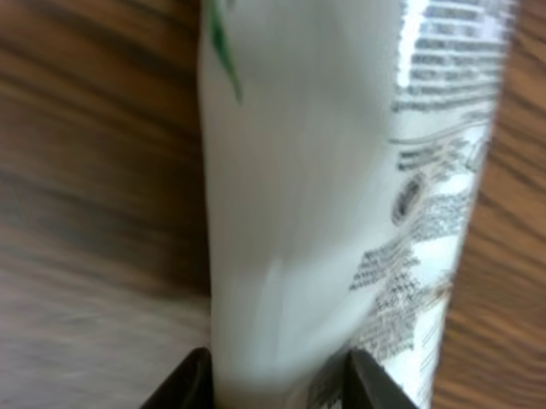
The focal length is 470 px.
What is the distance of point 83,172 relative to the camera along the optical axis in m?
0.10

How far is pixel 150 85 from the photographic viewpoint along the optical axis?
9.8 centimetres

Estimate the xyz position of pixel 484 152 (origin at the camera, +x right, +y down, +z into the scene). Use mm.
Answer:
(53, -13, 118)

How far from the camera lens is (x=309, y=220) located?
91 millimetres

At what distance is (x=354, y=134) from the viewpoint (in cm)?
9.5

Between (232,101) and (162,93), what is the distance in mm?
16

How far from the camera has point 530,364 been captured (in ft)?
0.46

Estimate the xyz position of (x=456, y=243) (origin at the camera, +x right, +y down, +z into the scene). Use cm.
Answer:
(4.8, 1.0, 12.2)

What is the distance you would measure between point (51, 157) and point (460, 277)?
4.12 inches

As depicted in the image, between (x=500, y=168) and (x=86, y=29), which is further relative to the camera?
(x=500, y=168)

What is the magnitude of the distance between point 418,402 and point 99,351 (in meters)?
0.09

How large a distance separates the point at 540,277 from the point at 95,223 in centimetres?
12.0

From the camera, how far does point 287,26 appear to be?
91mm

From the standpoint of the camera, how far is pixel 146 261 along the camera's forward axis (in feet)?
0.35

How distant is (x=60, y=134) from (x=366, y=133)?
0.06 metres

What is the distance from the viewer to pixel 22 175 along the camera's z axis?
97 millimetres

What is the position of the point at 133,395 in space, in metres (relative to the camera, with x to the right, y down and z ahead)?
(-0.034, 0.047, 0.116)

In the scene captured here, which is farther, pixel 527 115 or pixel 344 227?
pixel 527 115

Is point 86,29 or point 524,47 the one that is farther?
point 524,47

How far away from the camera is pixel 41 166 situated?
97 mm

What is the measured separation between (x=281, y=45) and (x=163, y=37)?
0.02 metres
